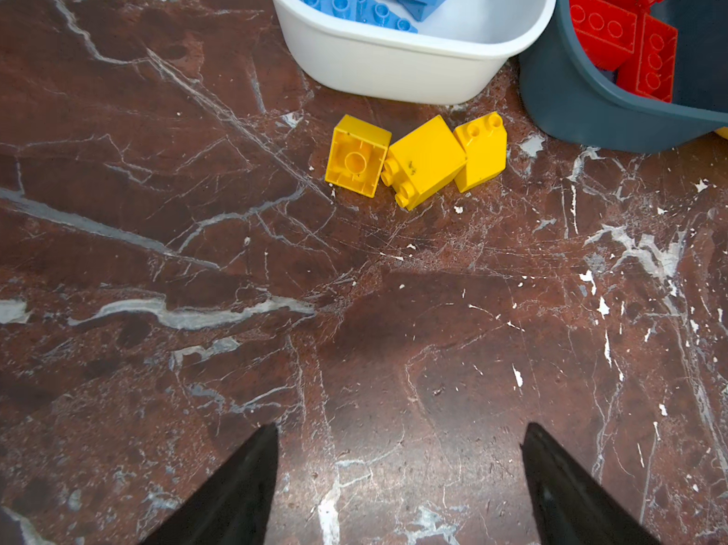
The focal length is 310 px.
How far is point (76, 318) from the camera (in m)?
0.166
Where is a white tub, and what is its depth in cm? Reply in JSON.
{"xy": [436, 66], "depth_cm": 16.8}
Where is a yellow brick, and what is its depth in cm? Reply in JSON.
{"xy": [427, 156], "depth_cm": 18.1}
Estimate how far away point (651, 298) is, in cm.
23.6
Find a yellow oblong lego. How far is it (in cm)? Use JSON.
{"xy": [480, 135], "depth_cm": 18.9}
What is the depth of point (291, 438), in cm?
17.8
